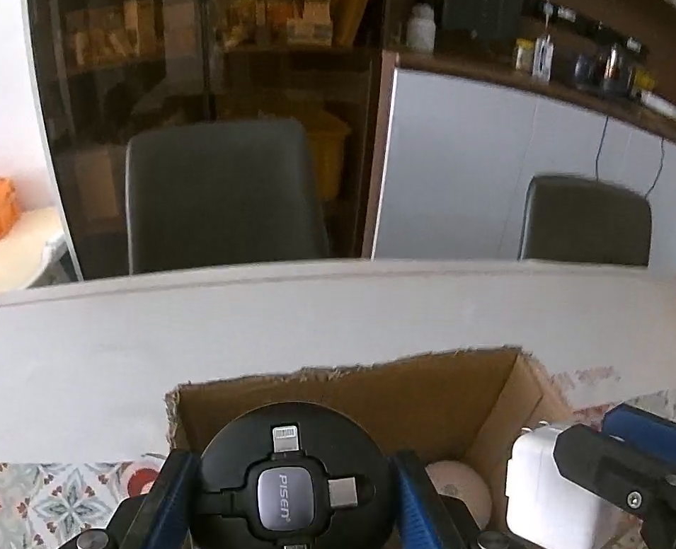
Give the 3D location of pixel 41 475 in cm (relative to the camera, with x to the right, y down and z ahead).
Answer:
(-27.1, 17.5, 29.8)

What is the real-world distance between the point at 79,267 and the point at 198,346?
0.893 m

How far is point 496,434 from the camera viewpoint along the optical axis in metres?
0.304

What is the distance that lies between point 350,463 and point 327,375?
0.149 metres

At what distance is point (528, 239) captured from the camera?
0.682m

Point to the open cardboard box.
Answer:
(368, 384)

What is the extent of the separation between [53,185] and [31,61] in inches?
13.69

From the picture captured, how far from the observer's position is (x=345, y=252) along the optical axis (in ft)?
4.437

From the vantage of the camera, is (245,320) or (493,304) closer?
(245,320)

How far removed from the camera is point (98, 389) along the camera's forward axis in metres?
0.390

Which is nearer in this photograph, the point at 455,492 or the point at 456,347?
the point at 455,492

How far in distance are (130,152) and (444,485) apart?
776mm

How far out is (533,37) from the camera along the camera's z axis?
124.9cm

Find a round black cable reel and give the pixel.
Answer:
[287,497]

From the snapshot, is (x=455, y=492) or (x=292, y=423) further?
(x=455, y=492)

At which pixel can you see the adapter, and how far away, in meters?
[548, 508], 0.125 meters

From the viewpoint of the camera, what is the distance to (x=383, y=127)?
1.009 metres

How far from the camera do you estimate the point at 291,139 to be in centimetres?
84.6

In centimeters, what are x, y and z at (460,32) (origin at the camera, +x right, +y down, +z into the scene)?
(39.1, -76.2, 117.0)

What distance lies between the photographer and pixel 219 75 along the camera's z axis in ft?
3.170
